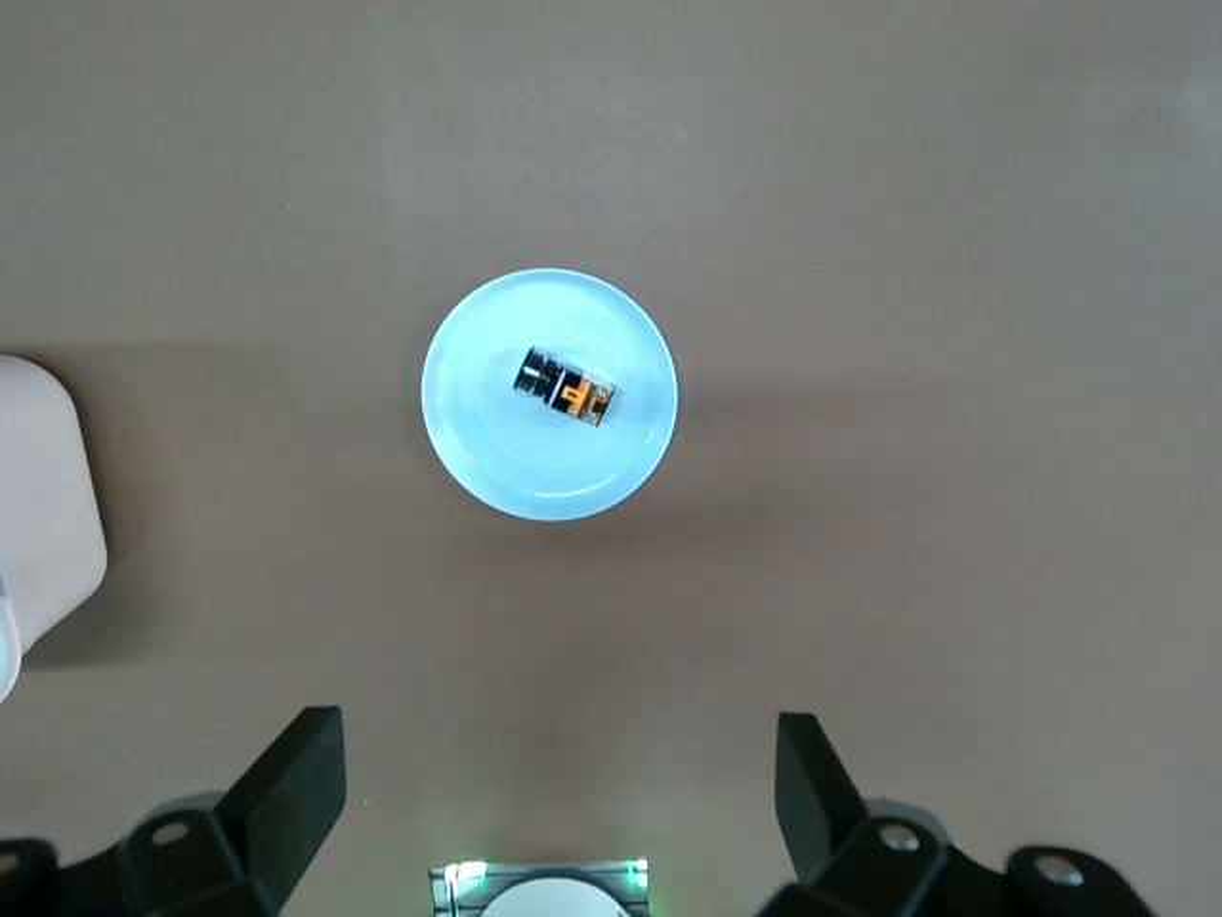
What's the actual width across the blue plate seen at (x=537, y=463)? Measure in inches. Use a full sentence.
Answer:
Measured across, the blue plate seen at (x=537, y=463) comes to 7.3 inches.
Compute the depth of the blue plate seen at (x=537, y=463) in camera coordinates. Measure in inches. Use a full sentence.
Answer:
The blue plate seen at (x=537, y=463) is at a depth of 22.3 inches.
